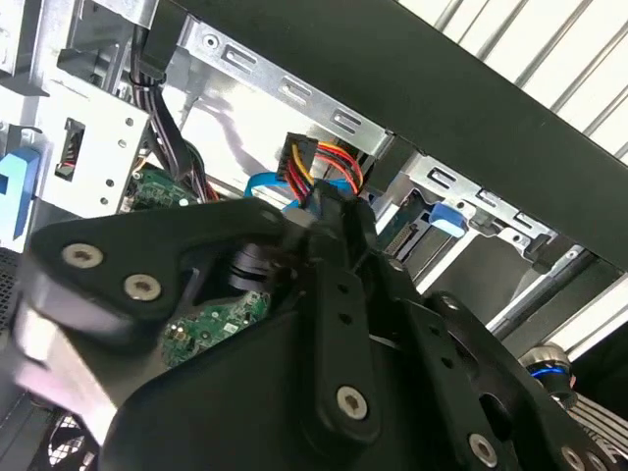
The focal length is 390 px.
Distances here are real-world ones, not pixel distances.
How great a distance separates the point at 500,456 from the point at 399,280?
0.201ft

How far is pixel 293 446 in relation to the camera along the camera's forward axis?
63 millimetres

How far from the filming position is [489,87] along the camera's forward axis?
138 millimetres

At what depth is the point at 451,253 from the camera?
19.9 centimetres

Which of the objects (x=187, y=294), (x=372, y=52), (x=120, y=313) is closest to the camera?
(x=120, y=313)

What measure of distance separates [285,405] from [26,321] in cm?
4.8

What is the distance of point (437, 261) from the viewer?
0.663 ft

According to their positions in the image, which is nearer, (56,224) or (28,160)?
(56,224)

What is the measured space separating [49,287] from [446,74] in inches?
5.23

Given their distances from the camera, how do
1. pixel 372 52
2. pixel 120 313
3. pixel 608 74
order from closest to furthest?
1. pixel 120 313
2. pixel 372 52
3. pixel 608 74

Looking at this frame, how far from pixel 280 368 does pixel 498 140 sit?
0.405ft

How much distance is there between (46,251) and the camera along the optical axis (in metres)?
0.068

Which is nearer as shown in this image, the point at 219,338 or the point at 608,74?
the point at 608,74

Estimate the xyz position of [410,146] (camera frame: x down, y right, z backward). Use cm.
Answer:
(-3.4, 3.9, -15.3)

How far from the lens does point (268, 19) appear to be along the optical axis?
128 millimetres

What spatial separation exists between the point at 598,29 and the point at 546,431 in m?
0.328

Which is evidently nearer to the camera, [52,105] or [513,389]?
[513,389]

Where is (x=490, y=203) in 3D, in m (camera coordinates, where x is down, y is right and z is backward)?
(-0.013, 0.077, -0.168)

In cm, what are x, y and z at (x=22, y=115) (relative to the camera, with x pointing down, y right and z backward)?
(-4.5, -11.2, -14.8)

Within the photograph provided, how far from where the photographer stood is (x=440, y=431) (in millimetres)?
72

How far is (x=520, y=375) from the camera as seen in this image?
0.102m

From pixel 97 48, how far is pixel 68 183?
2.29 inches

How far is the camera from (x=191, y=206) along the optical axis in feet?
0.329
